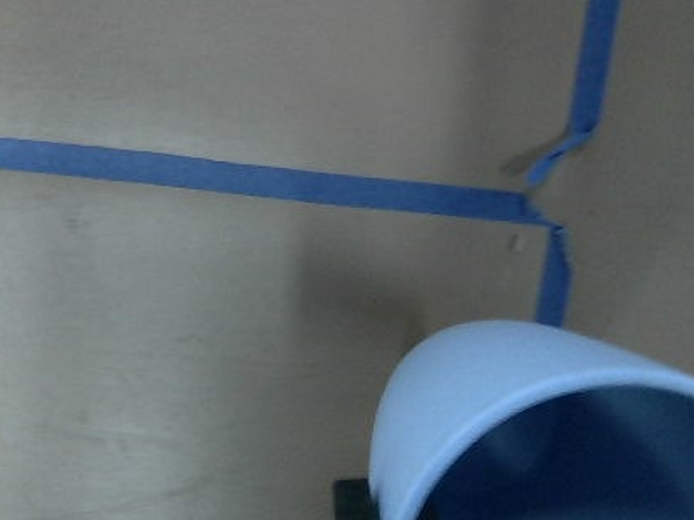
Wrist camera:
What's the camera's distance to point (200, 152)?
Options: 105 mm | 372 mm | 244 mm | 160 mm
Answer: 244 mm
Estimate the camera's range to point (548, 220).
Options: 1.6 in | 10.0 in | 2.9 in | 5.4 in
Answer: 10.0 in
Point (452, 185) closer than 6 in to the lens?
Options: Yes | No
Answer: No
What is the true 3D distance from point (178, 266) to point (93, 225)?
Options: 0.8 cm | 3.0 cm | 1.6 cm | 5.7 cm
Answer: 3.0 cm
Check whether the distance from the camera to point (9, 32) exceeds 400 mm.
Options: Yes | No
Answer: No
